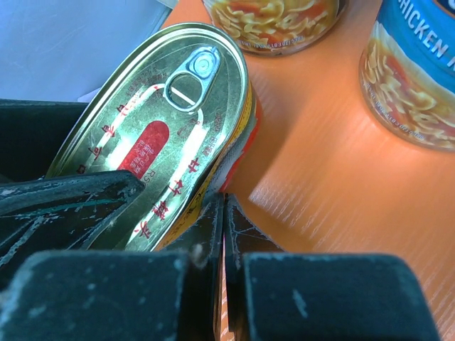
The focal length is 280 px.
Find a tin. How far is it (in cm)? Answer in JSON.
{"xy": [166, 120], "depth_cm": 12.5}
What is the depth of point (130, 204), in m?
0.119
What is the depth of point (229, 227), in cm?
9.8
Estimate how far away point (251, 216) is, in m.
0.154
